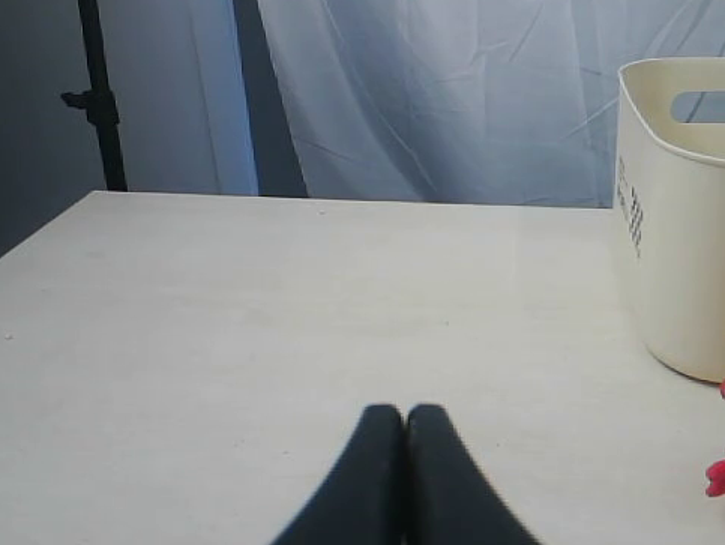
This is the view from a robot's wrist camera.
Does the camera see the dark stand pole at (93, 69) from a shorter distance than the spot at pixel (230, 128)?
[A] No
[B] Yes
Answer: [B]
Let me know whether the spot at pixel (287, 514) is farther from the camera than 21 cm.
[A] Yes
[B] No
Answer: [A]
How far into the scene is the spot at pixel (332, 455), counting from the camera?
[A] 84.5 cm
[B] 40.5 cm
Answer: [B]
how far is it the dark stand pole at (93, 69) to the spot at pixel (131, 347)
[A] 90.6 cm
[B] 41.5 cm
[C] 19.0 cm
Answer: [B]
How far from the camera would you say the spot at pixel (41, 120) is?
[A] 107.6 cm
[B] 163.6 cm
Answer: [A]
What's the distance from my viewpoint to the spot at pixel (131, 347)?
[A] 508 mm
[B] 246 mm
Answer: [A]
